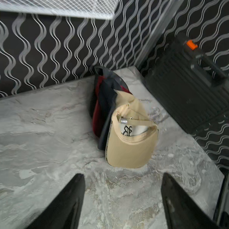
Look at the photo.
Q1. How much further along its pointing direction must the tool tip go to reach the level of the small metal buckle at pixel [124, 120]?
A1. 29.5 cm.

